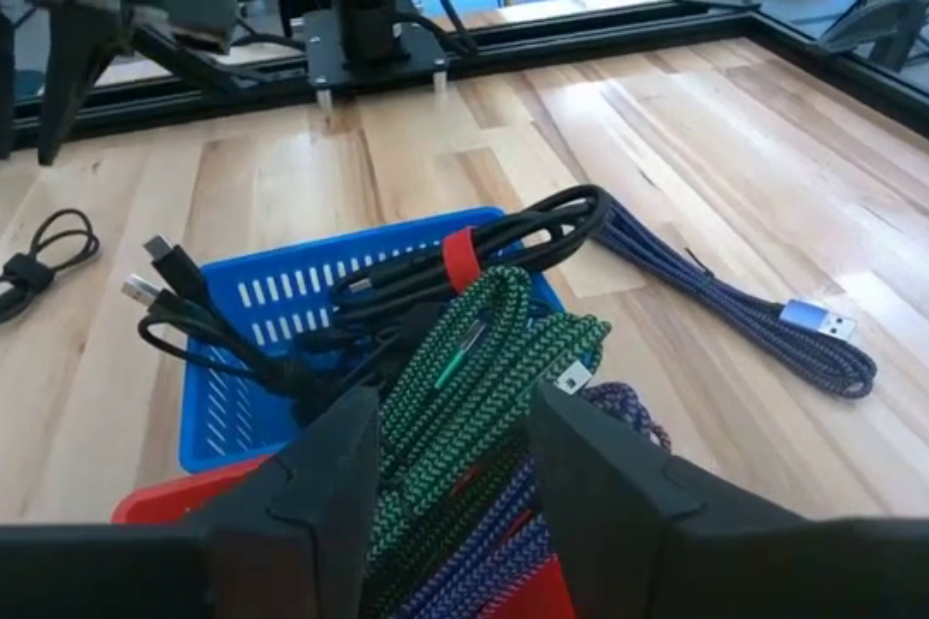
Pushing the blue basket near (269, 284) leftward: does that bring it nearer the image centre?
A. no B. yes
A. no
If you faced the camera, which of your ears, right or left, would be farther from the blue basket near (269, 284)?
A. left B. right
A. left
